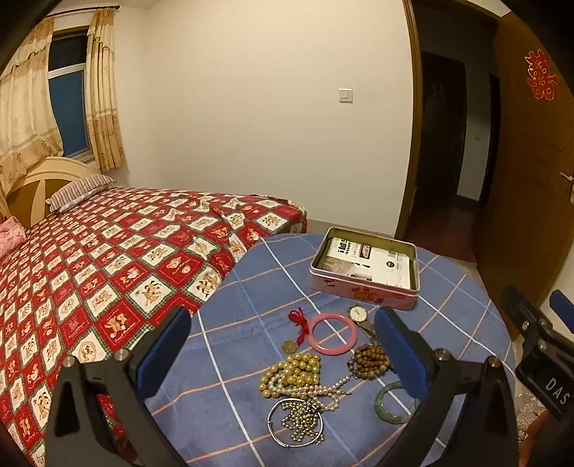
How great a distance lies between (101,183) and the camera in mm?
1237

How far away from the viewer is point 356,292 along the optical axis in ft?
1.16

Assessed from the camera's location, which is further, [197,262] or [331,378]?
[197,262]

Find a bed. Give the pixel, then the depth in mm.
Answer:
[108, 259], 490 mm

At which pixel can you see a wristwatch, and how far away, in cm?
(359, 315), 32.5 cm

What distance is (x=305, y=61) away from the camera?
106.1cm

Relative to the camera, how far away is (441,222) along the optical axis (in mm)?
1870

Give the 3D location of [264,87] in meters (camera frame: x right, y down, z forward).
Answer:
(-0.116, -1.108, 1.258)

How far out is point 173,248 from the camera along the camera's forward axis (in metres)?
0.50

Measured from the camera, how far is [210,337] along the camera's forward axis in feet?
0.97

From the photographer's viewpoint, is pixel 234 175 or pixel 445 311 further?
pixel 234 175

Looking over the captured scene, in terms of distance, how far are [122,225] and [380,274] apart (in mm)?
868

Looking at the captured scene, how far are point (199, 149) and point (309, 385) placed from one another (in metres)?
1.95

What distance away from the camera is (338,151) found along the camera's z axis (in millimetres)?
1328

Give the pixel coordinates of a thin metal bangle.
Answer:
[296, 422]

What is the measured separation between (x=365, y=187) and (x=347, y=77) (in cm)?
76.5

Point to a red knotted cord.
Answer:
[300,322]

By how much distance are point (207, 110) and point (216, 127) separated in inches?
7.10

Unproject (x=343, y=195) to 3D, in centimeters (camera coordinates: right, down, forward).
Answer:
(44.1, -34.7, 147.6)

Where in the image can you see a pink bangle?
(334, 334)

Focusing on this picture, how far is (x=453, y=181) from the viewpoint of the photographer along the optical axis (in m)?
2.21

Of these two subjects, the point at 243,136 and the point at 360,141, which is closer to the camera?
the point at 360,141
